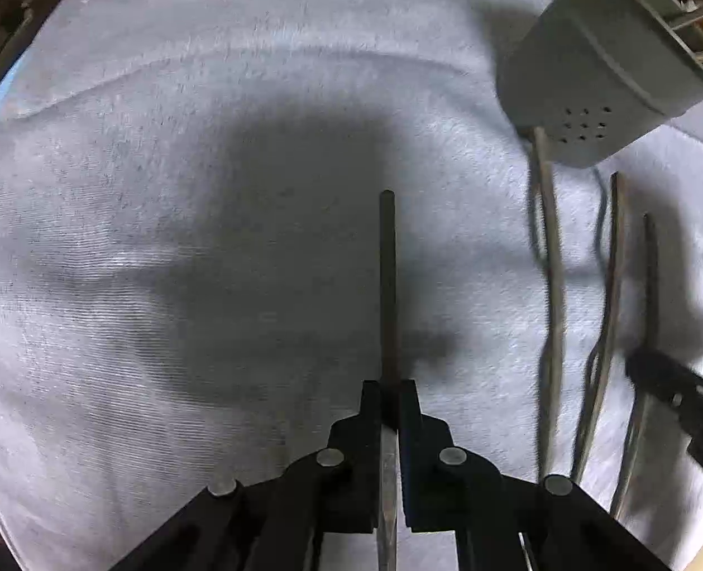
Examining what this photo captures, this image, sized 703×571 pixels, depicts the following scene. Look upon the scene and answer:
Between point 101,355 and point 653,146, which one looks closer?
point 101,355

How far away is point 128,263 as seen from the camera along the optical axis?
4.62 inches

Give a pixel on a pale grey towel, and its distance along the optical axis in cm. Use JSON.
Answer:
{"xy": [188, 154], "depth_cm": 12.5}

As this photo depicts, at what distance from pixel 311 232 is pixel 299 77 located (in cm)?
7.5

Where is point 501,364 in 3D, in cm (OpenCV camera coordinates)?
(5.8, 3.1, 12.3)

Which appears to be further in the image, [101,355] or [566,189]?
[566,189]

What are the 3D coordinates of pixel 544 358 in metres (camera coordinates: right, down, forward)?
(0.080, 0.030, 0.124)

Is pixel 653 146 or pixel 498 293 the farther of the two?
pixel 653 146

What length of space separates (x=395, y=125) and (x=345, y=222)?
0.049 meters

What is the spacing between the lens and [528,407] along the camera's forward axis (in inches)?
4.79

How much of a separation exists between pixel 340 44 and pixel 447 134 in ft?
0.231

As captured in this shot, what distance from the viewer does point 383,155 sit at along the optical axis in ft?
0.426

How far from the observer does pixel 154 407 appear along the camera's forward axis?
0.112m

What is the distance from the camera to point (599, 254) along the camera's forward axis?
5.23 inches

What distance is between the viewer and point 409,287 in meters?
0.124

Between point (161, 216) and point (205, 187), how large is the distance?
0.022 meters

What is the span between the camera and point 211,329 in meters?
0.117

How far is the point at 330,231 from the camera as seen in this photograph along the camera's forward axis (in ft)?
0.410
